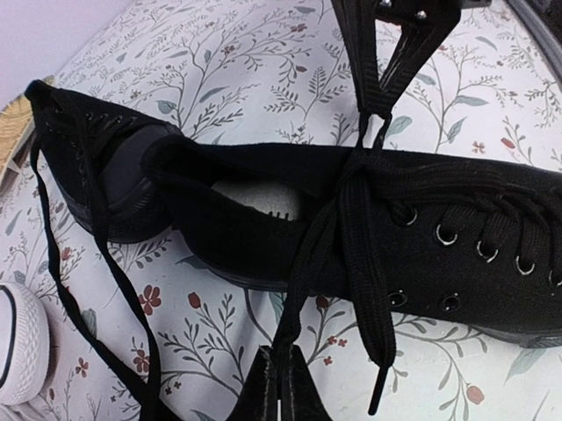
the spot at pixel (94, 272) depth (from camera)	6.7 inches
the spot at pixel (341, 60) depth	8.9 inches
point-to-point distance the spot at pixel (106, 149)–the spot at pixel (362, 398)	7.6 inches
